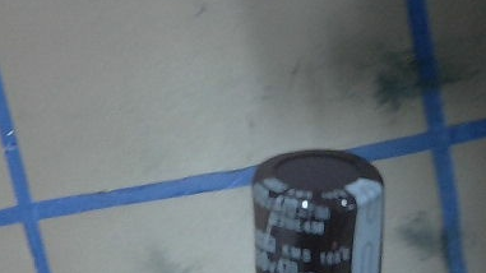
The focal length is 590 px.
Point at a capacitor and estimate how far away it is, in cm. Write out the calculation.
Pixel: (319, 197)
Edges: (257, 271), (379, 271)
Size in the image = 379 - 257 = 122 px
True size ~ 2.9 cm
Depth = focal length * true size / size in the image = 590 * 2.9 / 122 = 14.0 cm
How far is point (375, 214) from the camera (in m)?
0.135
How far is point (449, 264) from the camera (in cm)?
33.1
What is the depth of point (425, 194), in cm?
32.5
